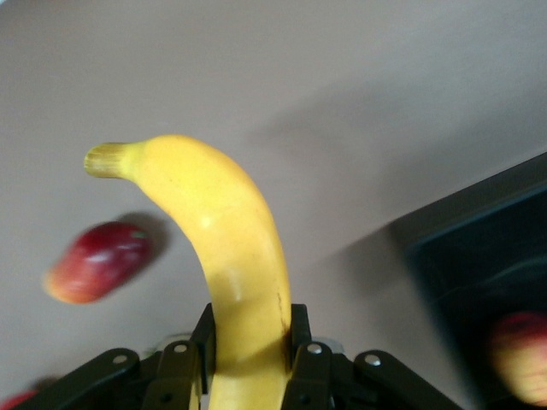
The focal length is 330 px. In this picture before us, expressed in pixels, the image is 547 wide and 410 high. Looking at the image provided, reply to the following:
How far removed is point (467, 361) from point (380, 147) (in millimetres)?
241

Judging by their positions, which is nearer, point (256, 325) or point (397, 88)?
point (256, 325)

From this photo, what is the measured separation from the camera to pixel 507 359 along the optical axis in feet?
0.928

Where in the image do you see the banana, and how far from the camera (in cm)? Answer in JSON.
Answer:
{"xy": [223, 248], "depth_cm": 12.9}

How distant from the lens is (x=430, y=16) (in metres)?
0.300

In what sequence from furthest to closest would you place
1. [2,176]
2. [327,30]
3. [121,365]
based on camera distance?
[2,176]
[327,30]
[121,365]

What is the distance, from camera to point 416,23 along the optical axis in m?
0.302

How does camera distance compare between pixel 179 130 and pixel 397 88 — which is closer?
pixel 397 88

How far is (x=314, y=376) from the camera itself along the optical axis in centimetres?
9.8

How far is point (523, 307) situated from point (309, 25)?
348 millimetres

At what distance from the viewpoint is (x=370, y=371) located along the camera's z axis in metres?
0.104

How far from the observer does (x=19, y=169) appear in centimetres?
36.7

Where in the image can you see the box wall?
(479, 208)

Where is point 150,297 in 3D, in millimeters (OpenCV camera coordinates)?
(-142, 101, 373)

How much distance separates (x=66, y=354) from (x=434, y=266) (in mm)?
435

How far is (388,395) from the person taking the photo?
0.096 metres

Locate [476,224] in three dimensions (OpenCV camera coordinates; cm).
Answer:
(19.4, 1.5, 31.9)

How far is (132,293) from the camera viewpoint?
1.231ft

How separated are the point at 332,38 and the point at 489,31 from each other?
0.140 m
